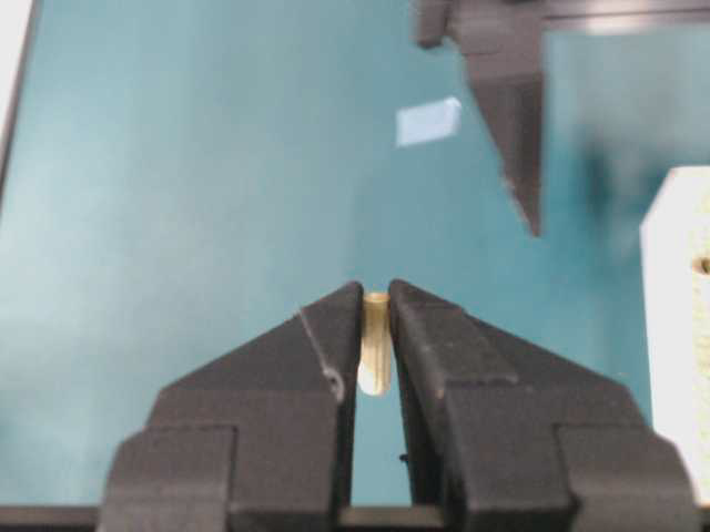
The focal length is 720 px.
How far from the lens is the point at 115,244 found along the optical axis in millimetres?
364

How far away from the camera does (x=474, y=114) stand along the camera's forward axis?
1.107 ft

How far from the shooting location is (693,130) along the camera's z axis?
322mm

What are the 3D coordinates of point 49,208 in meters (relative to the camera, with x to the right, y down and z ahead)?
(-0.159, -0.035, 0.381)

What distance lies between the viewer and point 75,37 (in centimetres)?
41.4

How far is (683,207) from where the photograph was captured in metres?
0.244

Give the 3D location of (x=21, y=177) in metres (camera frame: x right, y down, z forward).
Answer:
(-0.178, -0.053, 0.391)

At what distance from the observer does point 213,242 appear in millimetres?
350

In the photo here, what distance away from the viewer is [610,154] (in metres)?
0.324

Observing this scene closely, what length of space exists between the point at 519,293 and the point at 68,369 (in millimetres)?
215

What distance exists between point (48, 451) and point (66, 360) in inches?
1.70

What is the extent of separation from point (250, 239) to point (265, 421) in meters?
0.271

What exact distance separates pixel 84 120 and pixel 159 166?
59 millimetres

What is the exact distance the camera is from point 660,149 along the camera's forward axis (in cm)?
32.2

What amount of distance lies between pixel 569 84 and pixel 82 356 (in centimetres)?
26.6

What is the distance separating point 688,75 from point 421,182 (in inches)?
5.20

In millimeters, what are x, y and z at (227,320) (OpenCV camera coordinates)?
(-56, 21, 333)

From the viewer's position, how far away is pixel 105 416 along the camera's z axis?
33.4cm
